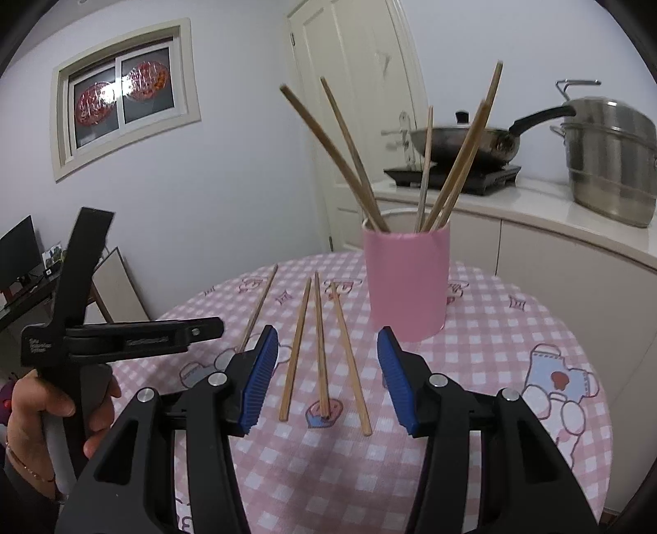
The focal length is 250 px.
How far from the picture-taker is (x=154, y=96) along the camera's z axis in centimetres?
103.1

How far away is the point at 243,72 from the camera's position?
1204 millimetres

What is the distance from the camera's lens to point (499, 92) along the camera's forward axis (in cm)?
53.5

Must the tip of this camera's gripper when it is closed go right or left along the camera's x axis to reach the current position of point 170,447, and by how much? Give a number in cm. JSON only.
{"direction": "left", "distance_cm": 4.9}

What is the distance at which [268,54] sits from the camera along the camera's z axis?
4.022ft

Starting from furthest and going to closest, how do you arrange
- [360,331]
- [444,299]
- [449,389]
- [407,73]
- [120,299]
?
[120,299], [407,73], [360,331], [444,299], [449,389]

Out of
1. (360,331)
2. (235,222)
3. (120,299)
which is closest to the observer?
(360,331)

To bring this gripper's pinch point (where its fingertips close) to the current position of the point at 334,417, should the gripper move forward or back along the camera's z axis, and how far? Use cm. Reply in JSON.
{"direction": "forward", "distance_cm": 3.9}

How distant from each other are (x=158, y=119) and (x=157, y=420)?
172.8 cm

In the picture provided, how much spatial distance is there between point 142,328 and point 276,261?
165.5 cm

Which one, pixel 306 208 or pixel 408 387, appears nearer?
pixel 408 387

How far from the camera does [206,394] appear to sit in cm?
6.4

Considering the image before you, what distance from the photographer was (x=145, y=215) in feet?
3.925

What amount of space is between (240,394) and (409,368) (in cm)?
6.0

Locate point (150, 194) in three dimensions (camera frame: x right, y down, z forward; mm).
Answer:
(-1029, -435, 1180)

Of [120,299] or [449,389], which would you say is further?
[120,299]

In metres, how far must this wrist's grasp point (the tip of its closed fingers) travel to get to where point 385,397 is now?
0.092

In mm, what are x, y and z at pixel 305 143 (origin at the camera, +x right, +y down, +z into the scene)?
(-141, -852, 1589)

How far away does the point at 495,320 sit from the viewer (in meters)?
0.220

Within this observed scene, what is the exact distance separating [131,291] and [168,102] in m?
1.169

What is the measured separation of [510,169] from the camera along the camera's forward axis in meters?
0.490

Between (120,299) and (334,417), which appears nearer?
(334,417)

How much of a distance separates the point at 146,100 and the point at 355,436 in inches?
72.67

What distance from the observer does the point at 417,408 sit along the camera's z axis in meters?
0.067

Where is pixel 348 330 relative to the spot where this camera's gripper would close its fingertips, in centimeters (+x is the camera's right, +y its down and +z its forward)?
(2.2, 2.8, 13.2)

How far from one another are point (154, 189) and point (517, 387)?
1.652m

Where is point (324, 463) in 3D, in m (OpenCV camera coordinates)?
(-0.001, 0.131, 0.134)
